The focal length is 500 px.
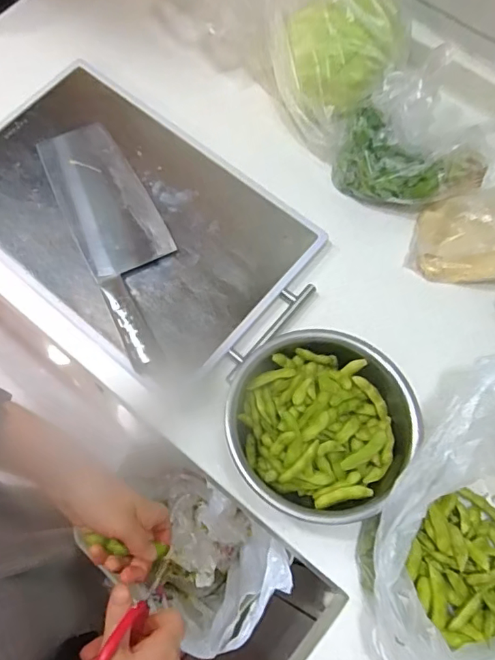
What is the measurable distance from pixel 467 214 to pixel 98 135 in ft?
1.438

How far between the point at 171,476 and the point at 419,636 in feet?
1.248

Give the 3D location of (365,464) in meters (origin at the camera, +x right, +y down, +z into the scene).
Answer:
(0.110, 0.132, 0.504)

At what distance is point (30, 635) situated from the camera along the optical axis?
349mm

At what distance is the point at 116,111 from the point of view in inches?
25.89

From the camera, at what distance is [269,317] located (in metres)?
0.585

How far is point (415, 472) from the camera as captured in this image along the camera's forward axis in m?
0.461

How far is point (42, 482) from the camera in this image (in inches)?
14.28

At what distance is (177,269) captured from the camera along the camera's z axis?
57.5 cm

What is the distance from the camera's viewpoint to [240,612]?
56.0 cm

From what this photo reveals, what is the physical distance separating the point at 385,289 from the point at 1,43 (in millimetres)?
635

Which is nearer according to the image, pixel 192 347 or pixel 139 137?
pixel 192 347

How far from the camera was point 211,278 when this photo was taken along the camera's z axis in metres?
0.578

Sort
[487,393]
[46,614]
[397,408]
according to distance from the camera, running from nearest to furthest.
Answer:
[46,614] < [487,393] < [397,408]

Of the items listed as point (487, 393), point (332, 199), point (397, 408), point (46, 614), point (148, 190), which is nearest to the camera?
point (46, 614)

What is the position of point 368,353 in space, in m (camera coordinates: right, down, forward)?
(0.113, 0.025, 0.516)

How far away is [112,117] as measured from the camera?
0.650 m

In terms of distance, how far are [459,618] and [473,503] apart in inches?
4.55

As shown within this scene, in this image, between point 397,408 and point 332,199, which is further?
point 332,199

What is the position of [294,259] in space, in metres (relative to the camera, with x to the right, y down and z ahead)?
(0.048, -0.079, 0.606)

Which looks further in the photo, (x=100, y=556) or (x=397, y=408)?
(x=397, y=408)

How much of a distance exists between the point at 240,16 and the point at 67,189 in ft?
0.981

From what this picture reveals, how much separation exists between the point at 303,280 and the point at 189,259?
13.6cm
